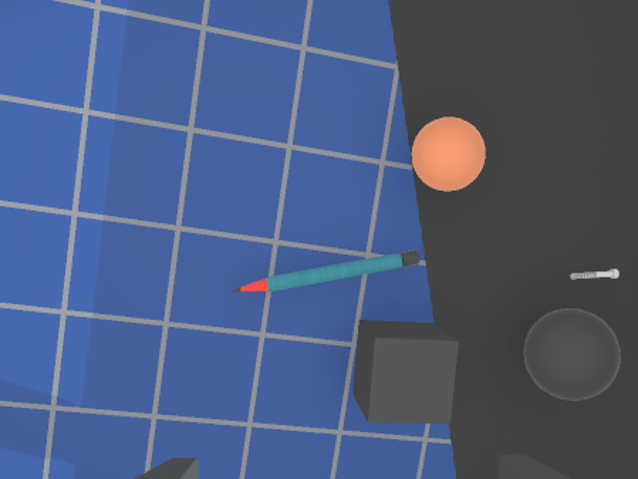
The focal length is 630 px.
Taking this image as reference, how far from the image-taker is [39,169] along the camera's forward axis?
0.362 m

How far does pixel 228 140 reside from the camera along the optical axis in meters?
0.373

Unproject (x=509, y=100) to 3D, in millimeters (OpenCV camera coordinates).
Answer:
(120, -87, 391)

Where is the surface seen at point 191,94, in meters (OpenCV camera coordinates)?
(-0.073, -0.083, 0.369)

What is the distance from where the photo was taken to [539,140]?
395mm

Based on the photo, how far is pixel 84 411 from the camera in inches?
14.77

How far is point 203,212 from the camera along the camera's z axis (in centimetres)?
37.5

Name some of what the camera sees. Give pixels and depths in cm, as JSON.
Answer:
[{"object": "ball", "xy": [448, 154], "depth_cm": 34.6}, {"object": "cube", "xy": [404, 373], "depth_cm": 34.7}, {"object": "bolt", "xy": [593, 275], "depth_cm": 40.2}, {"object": "pen", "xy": [333, 272], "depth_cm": 37.8}]

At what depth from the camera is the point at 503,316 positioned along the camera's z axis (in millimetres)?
402

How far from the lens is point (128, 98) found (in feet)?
1.197

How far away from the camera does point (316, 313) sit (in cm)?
38.8
